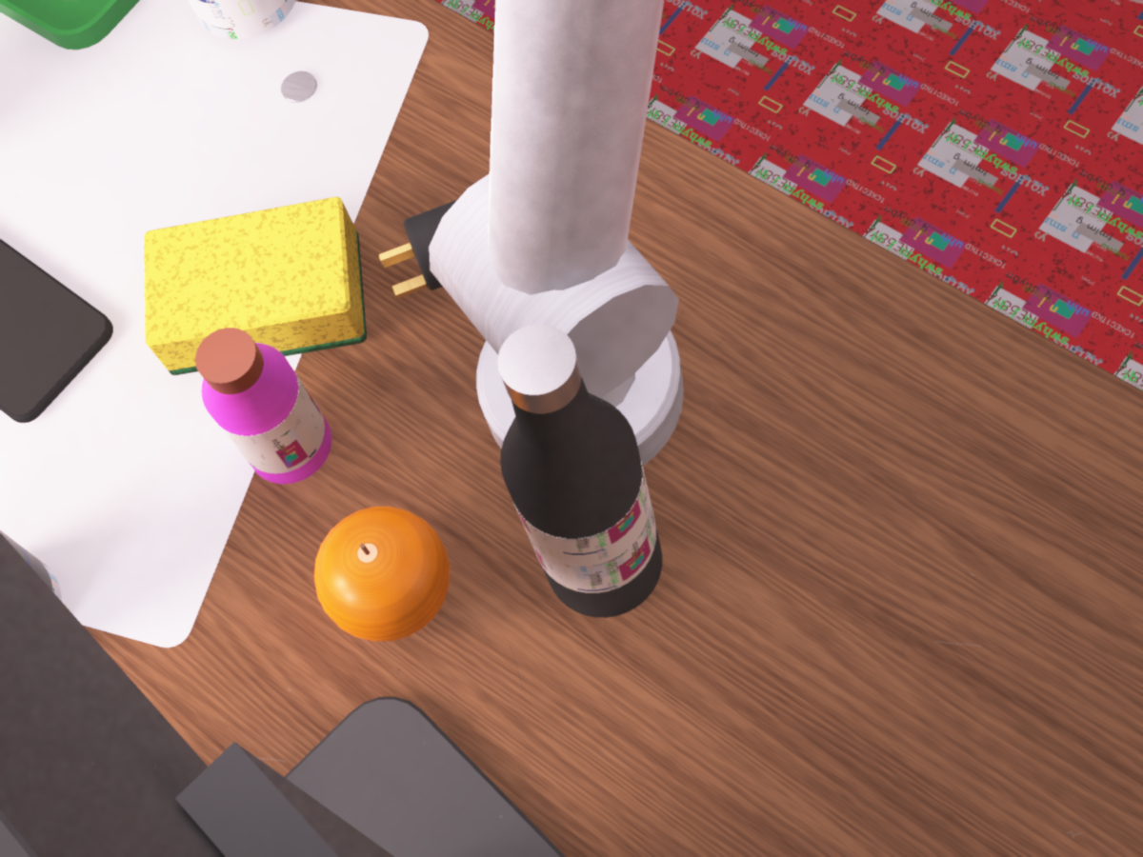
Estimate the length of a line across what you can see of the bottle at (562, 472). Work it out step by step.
Physical size ≈ 5.8 cm
Opposite edges: (507, 487), (638, 454)
Size in the image = √((638 − 507)² + (487 − 454)²) = 135 px
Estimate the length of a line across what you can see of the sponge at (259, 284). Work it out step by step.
Physical size ≈ 11.8 cm
Opposite edges: (144, 305), (360, 267)
Size in the image = √((360 − 144)² + (305 − 267)²) = 219 px
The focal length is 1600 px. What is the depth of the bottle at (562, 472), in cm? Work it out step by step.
Distance = focal length × physical size ÷ size in the image = 1600 × 5.8 ÷ 135 = 68.7 cm
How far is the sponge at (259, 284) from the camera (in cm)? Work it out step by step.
Distance = focal length × physical size ÷ size in the image = 1600 × 11.8 ÷ 219 = 86.2 cm
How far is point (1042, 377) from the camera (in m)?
0.824
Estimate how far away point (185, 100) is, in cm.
97.0
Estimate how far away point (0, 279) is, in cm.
92.3
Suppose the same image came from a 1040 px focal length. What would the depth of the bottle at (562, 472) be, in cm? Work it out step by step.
Distance = focal length × physical size ÷ size in the image = 1040 × 5.8 ÷ 135 = 44.7 cm
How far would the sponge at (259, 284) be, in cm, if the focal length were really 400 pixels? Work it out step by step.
Distance = focal length × physical size ÷ size in the image = 400 × 11.8 ÷ 219 = 21.6 cm
